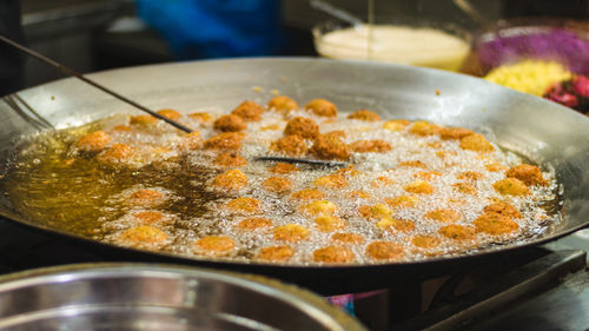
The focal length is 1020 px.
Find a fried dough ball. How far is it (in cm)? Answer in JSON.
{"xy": [143, 236], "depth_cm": 90.3}
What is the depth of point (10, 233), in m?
0.984
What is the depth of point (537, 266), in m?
0.978
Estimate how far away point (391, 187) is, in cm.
104.5
